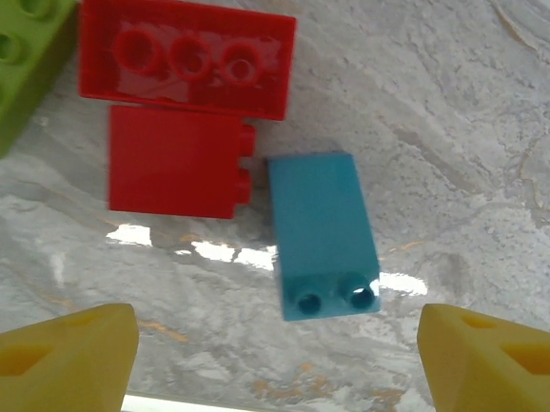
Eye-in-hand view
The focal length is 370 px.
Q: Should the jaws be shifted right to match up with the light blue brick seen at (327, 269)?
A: Yes.
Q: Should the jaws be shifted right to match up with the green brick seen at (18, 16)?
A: No.
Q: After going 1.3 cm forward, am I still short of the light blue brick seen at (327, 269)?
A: Yes.
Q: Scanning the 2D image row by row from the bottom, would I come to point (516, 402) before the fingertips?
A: Yes.
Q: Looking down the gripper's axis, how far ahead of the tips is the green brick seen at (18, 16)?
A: 5.2 cm in the pointing direction.
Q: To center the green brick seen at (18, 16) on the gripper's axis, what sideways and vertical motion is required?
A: It's 7.8 cm to the left and 6.9 cm up.
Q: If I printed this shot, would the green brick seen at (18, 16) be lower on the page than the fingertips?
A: No.
